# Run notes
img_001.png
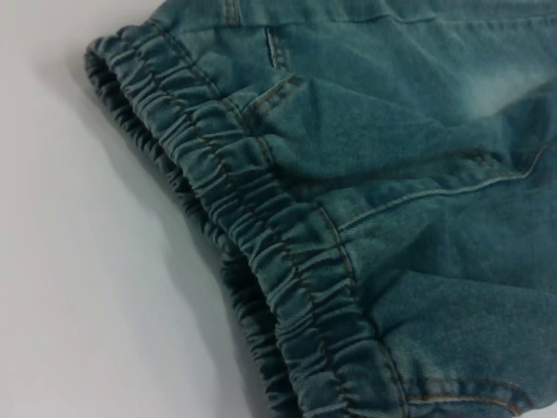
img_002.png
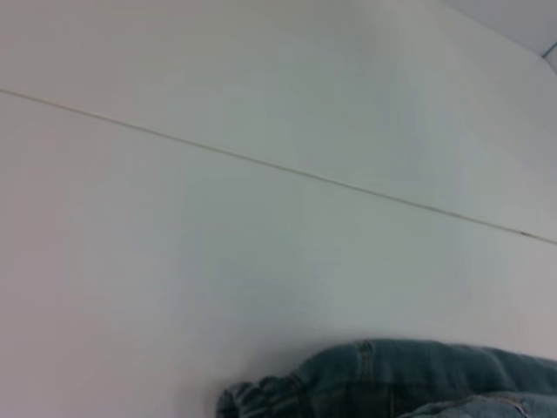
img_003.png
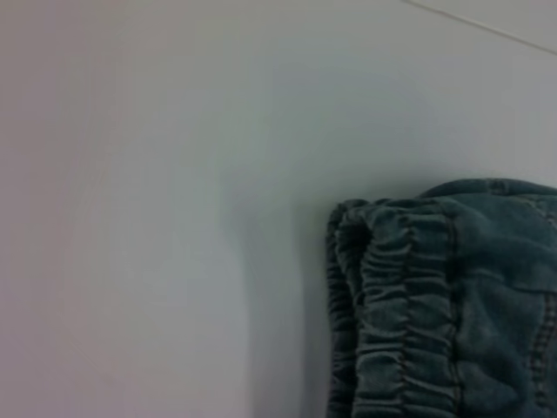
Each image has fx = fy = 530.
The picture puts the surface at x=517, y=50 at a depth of 39.9 cm.
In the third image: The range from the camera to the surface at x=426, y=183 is 30.0 cm.
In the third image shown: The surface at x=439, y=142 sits 31.9 cm from the camera.
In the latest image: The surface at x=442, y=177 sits 30.8 cm from the camera.
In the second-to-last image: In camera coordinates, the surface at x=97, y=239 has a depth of 29.5 cm.
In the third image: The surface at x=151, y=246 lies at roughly 22.1 cm from the camera.
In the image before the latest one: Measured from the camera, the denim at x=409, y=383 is 33.0 cm away.
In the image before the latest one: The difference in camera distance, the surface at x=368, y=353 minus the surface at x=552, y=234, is -29.1 cm.
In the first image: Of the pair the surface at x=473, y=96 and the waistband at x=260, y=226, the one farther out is the surface at x=473, y=96.
